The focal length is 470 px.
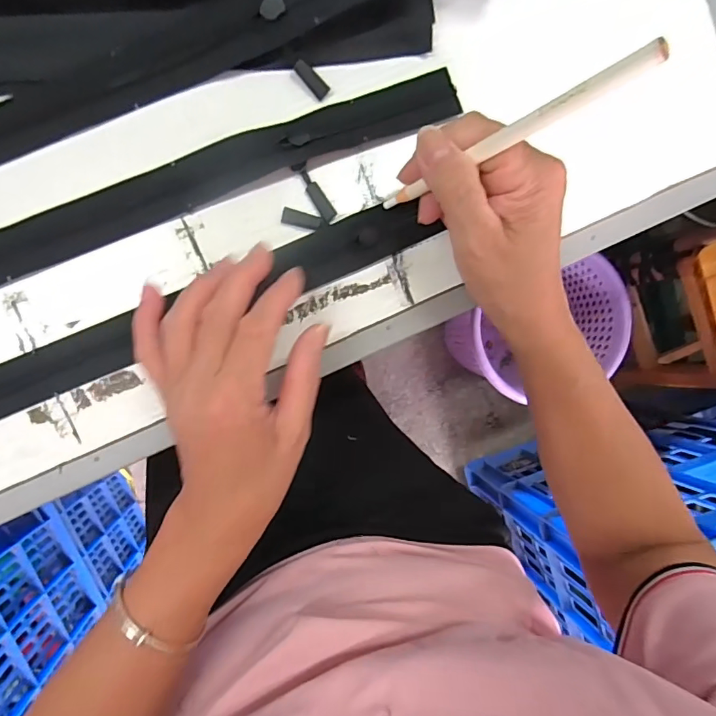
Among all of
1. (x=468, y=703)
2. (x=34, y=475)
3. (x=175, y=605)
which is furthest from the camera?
(x=34, y=475)

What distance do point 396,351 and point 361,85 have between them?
76.5 centimetres

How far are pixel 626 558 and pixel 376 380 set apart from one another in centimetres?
74.8

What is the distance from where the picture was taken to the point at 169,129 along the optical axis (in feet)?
0.938

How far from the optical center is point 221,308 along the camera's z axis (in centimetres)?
24.1

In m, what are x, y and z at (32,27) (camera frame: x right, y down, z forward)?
(-0.180, -0.180, 0.262)

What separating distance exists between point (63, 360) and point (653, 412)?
896 millimetres

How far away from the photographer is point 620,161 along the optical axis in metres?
0.345

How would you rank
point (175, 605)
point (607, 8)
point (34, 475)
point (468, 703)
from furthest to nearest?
point (607, 8)
point (34, 475)
point (175, 605)
point (468, 703)

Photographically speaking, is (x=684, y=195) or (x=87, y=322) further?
(x=684, y=195)

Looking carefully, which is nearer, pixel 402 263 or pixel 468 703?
pixel 468 703

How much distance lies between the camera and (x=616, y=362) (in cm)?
83.8

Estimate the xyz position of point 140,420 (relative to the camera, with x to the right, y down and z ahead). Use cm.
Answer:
(-13.9, 4.0, 28.8)

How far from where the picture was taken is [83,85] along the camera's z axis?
0.274 meters

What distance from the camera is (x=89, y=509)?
79.2 cm

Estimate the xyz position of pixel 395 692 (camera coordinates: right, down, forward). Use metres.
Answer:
(0.019, 0.175, 0.233)

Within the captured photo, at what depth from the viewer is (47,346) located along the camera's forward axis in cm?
27.9

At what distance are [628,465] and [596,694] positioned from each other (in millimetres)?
164

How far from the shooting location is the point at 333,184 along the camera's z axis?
30.0cm

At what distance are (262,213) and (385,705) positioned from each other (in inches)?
11.19

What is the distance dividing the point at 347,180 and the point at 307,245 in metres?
0.048

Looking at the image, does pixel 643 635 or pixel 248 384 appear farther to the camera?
pixel 643 635

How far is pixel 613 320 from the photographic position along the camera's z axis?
0.859 m
